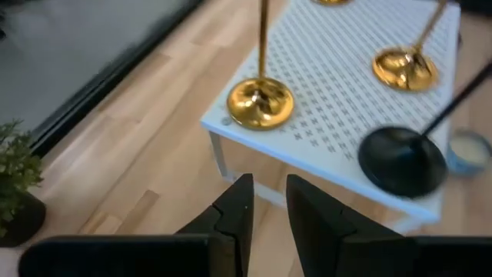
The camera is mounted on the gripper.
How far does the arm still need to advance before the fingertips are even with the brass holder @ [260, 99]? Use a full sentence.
Counting only the direction the gripper points, the brass holder @ [260, 99] is ahead of the jaw tips by 5.6 inches.

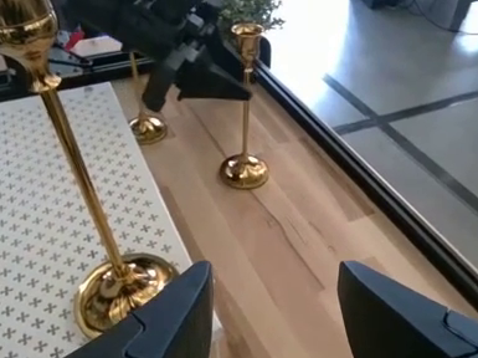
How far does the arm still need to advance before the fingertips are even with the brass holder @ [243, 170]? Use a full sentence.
Counting only the direction the gripper points, the brass holder @ [243, 170] is ahead of the jaw tips by 16.7 inches.

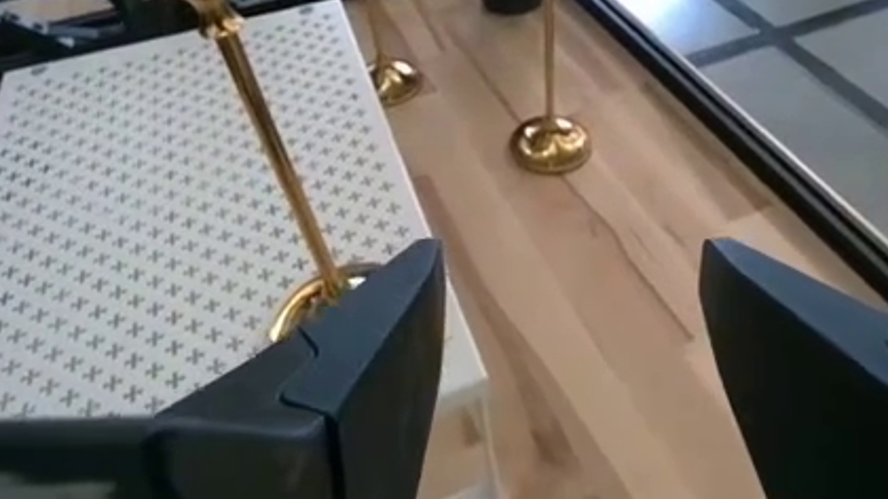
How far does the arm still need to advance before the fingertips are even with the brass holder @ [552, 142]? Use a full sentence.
Counting only the direction the gripper points, the brass holder @ [552, 142] is ahead of the jaw tips by 16.8 inches.

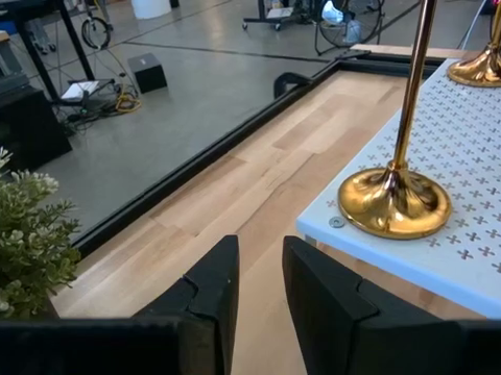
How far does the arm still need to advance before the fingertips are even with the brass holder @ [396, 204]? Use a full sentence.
Counting only the direction the gripper points, the brass holder @ [396, 204] is ahead of the jaw tips by 3.7 inches.

